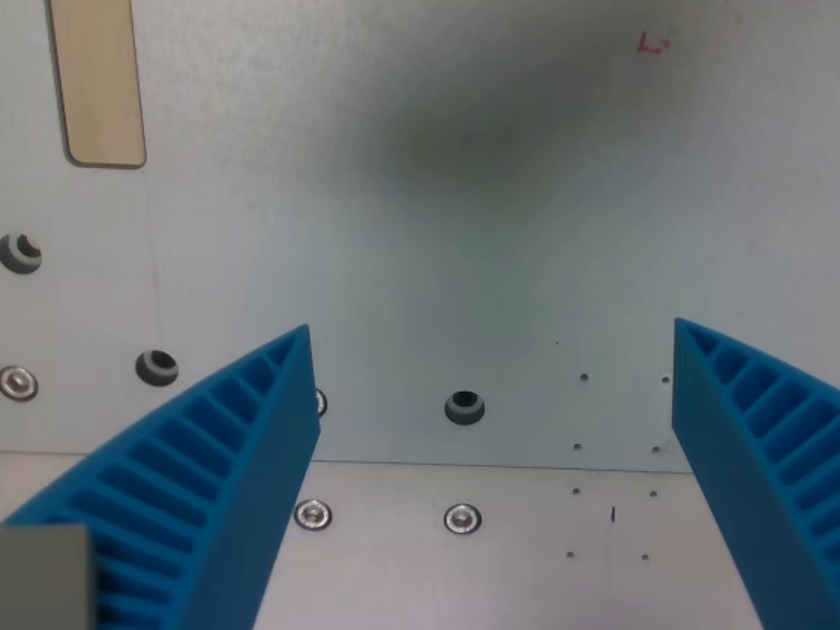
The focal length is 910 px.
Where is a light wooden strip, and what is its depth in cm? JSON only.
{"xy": [93, 38], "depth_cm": 33.8}
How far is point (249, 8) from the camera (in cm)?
33.4
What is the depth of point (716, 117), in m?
0.35
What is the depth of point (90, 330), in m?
0.39
